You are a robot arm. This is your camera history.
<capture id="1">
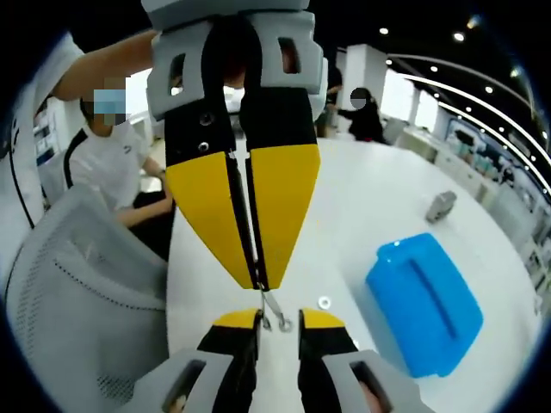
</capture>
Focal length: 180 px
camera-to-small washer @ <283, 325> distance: 6.3 in
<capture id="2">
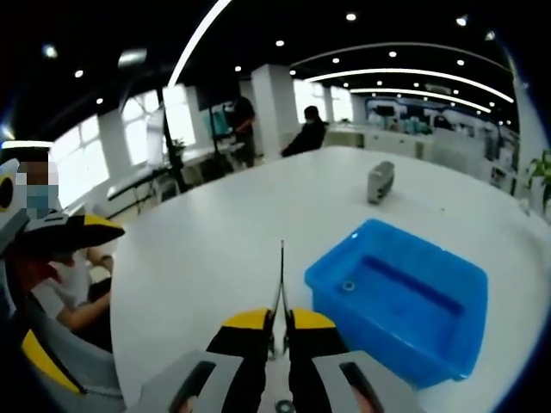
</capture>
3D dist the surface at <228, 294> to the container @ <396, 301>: 7.6 in
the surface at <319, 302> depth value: 6.0 in
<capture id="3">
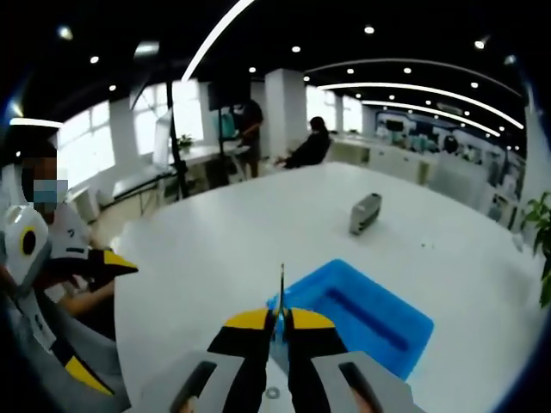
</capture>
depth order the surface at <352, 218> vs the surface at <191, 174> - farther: the surface at <191, 174>
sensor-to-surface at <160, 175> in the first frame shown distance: 24.4 in
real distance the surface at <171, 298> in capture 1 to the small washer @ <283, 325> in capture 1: 5.1 in
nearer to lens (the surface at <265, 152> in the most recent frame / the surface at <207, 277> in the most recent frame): the surface at <207, 277> in the most recent frame
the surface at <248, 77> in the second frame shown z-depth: 128.3 in
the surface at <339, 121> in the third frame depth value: 186.6 in
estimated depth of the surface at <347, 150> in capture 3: 121.7 in
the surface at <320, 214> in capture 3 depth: 18.7 in
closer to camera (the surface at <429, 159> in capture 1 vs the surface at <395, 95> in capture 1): the surface at <429, 159> in capture 1
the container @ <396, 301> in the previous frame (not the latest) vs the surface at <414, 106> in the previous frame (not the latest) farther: the surface at <414, 106> in the previous frame (not the latest)
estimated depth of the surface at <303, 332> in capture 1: 3.0 in
